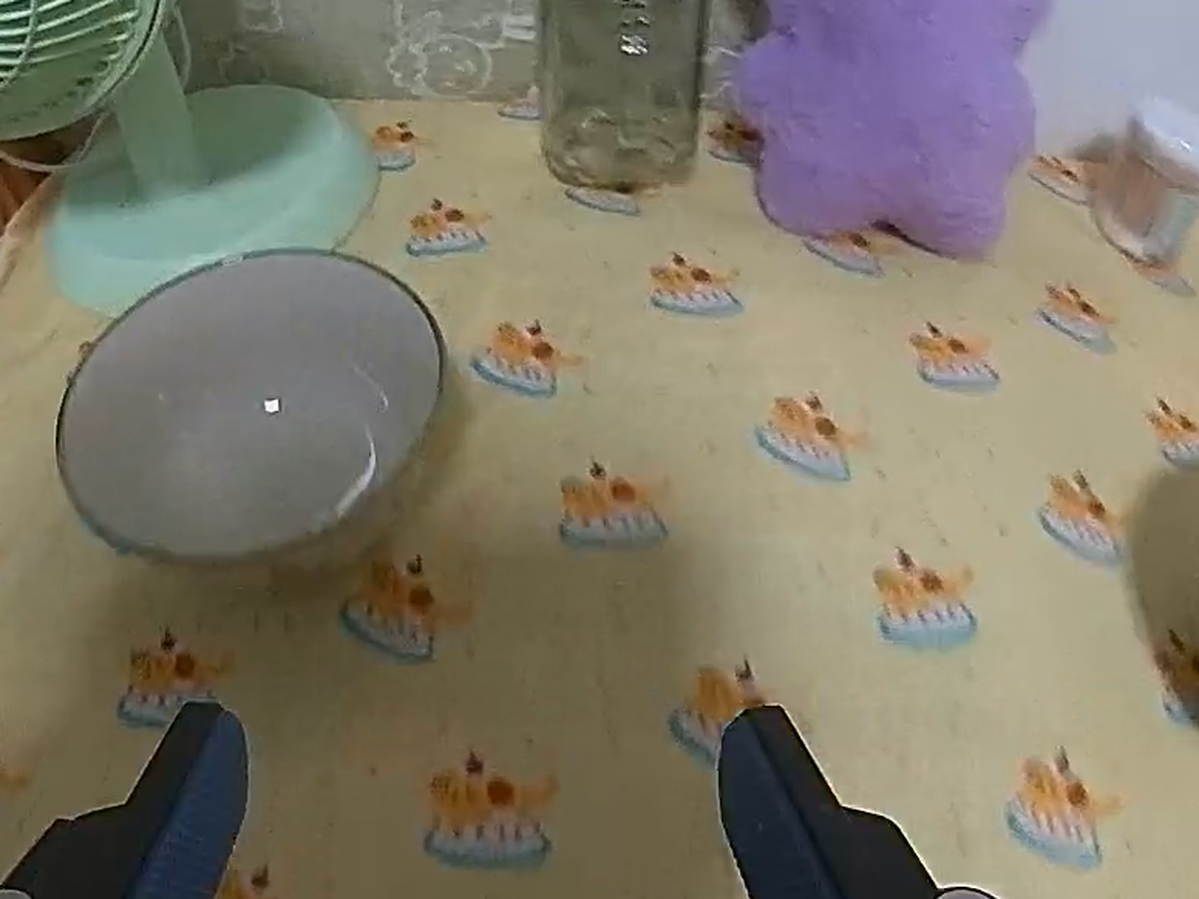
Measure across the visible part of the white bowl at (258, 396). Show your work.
Actual span: about 12.6 cm
Edge pixels: (63, 479), (439, 333)
Span in the image = sqrt((439 - 63)^2 + (479 - 333)^2) = 403 px
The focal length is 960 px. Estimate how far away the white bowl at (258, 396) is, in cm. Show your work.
Distance = focal length * actual span / span in the image = 960 * 12.6 / 403 = 30.0 cm
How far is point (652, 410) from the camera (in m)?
0.356
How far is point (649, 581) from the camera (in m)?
0.314
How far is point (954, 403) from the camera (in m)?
0.347
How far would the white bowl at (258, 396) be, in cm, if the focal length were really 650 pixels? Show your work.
Distance = focal length * actual span / span in the image = 650 * 12.6 / 403 = 20.3 cm
